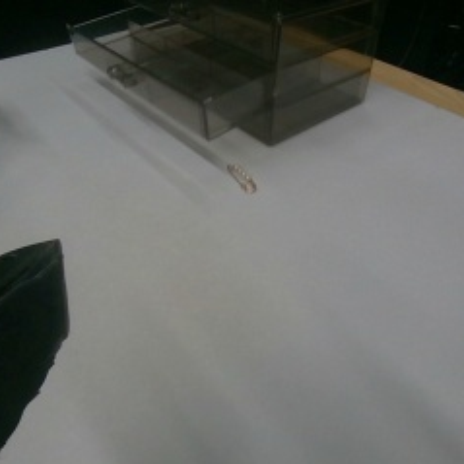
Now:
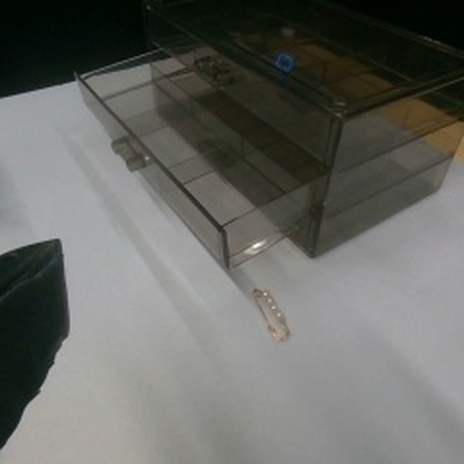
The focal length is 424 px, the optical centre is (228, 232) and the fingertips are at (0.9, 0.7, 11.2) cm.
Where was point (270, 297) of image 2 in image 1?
[240, 168]
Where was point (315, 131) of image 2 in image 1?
[262, 38]
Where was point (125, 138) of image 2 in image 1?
[117, 65]
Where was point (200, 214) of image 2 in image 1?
[183, 97]
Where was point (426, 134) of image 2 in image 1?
[345, 47]
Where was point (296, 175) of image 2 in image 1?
[251, 76]
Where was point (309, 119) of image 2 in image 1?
[258, 33]
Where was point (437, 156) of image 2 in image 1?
[357, 71]
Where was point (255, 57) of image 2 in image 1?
out of view
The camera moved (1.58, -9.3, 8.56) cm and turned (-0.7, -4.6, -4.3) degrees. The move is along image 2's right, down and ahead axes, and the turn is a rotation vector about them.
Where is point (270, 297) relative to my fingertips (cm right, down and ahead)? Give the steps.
Match in image 1: (240, 168)
Lens distortion: small
Corrected for the turn = (240, 168) rotated by (0.7, 4.6, 4.3) degrees = (279, 165)
Shift in y = 165 - 297 = -132 px
Pixels from centre = 165 - 232 = -67 px
Depth = (focal length · move down - pixels from centre · move ahead) / shift = (424 · (-9.3) - (-67) · 8.56) / (-132) = (-3943.2 - (-573.52)) / (-132) = -3369.68 / (-132) = 25.5 cm
Right of the camera = (x - centre x) · depth / focal length = (270 - 228) · 25.5 / 424 = 2.5 cm
Down from the camera = (y - centre y) · depth / focal length = (297 - 232) · 25.5 / 424 = 3.9 cm
Offset = (right, down, depth) - fingertips = (2.5, 3.9, 25.5) - (0.9, 0.7, 11.2) = (1.6, 3.2, 14.3) cm
Is that point where the fingertips would close? no
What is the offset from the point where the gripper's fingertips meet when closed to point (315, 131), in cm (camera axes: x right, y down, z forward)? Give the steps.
Match in image 1: (262, 38)
Lens distortion: small
Corrected for the turn = (262, 38) rotated by (0.7, 4.6, 4.3) degrees = (312, 34)
Shift in y = 34 - 131 = -97 px
Pixels from centre = 34 - 232 = -198 px
Depth = (focal length · move down - pixels from centre · move ahead) / shift = (424 · (-9.3) - (-198) · 8.56) / (-97) = (-3943.2 - (-1694.88)) / (-97) = -2248.32 / (-97) = 23.2 cm
Right of the camera = (x - centre x) · depth / focal length = (315 - 228) · 23.2 / 424 = 4.8 cm
Down from the camera = (y - centre y) · depth / focal length = (131 - 232) · 23.2 / 424 = -5.5 cm
Offset = (right, down, depth) - fingertips = (4.8, -5.5, 23.2) - (0.9, 0.7, 11.2) = (3.9, -6.2, 12.0) cm
Is that point where the fingertips would close? no
